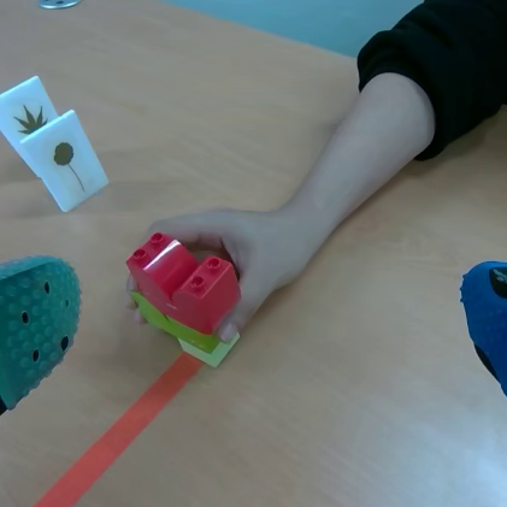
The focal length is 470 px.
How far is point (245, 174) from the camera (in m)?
0.523
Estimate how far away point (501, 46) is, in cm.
48.9
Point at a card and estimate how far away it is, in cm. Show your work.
Location: (58, 152)
Opposite edges: (40, 177), (91, 147)
Apparent size = sqrt((91 - 40)^2 + (177 - 147)^2) = 59 px
Actual size ≈ 5.6 cm
Depth = focal length * actual size / apparent size = 470 * 5.6 / 59 = 44.6 cm
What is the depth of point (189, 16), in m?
0.811
